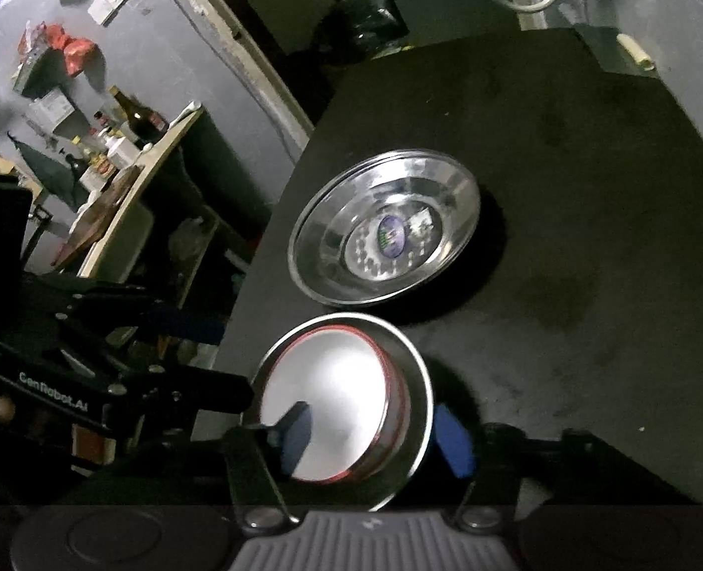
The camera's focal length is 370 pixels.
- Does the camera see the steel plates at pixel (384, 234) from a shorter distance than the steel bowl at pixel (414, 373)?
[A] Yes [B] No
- B
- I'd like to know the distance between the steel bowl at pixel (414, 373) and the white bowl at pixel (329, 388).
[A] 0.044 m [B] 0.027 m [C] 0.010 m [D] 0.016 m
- A
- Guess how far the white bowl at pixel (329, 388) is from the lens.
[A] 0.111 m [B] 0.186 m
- B
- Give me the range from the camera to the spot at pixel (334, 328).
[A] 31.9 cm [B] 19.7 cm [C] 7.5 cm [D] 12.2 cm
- B
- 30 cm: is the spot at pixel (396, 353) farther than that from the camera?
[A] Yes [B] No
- B
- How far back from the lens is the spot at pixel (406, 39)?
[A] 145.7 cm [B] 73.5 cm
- A
